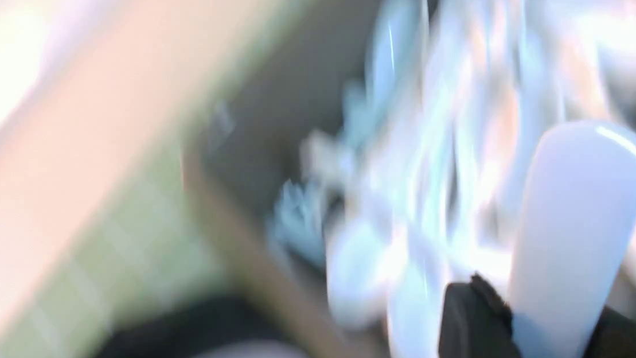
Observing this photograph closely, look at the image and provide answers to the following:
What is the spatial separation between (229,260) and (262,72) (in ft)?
0.452

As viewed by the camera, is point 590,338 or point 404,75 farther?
point 404,75

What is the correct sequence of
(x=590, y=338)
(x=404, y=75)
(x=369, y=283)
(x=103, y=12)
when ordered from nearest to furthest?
(x=590, y=338) → (x=369, y=283) → (x=404, y=75) → (x=103, y=12)

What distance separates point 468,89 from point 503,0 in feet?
0.217

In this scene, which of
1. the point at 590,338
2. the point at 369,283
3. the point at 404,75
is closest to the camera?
the point at 590,338

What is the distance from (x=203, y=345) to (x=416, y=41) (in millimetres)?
250

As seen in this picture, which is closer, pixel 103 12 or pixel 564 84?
pixel 564 84

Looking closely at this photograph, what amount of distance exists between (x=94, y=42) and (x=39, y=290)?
22.4 cm

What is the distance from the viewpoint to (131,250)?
395 millimetres

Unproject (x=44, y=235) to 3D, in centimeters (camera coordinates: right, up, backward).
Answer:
(-20.0, -4.1, -38.2)

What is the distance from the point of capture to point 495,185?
0.290m

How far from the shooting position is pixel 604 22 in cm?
31.0

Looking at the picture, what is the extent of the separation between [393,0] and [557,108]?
12.8cm

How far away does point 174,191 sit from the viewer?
1.332ft

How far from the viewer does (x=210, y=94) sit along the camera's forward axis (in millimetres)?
431

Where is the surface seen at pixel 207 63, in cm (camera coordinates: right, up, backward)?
(-9.2, 9.6, -43.6)

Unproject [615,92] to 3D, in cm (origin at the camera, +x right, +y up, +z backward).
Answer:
(16.6, 4.8, -29.3)

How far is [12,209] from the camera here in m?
0.348

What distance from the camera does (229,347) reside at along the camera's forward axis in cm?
34.9

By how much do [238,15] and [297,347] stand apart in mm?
274

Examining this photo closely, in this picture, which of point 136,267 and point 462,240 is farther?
point 136,267

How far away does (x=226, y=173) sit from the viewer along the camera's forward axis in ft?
1.012

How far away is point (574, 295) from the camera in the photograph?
103 millimetres
